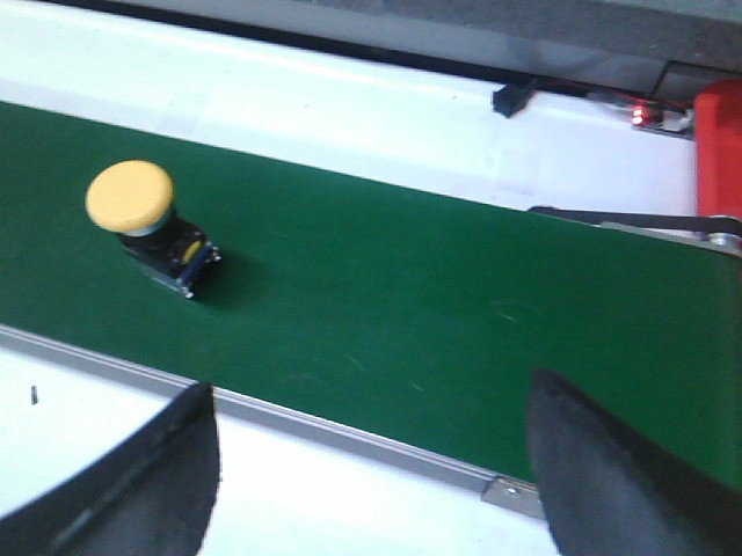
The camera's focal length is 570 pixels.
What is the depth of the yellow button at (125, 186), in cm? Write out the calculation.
True size ≈ 3.2 cm
Endpoints: (118, 164), (140, 229)
Apparent size = √((140 - 118)² + (229 - 164)²) = 69 px
Depth = focal length · true size / apparent size = 570 · 3.2 / 69 = 26.4 cm
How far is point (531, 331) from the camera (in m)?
0.295
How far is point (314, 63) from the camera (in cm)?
48.7
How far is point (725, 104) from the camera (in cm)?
40.2
